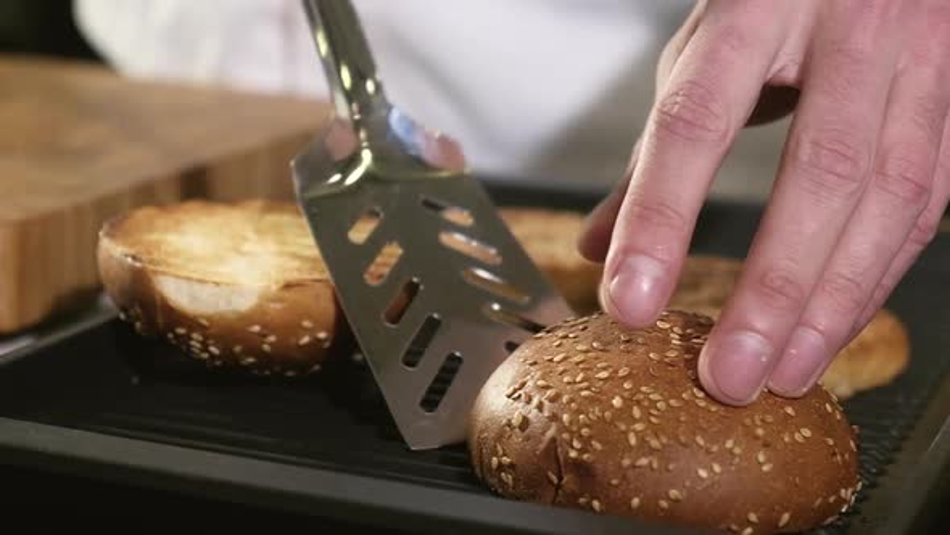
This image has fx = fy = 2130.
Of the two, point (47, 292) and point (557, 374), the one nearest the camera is point (557, 374).
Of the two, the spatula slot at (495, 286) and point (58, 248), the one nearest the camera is the spatula slot at (495, 286).
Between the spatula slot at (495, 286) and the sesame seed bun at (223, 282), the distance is 9.2 cm.
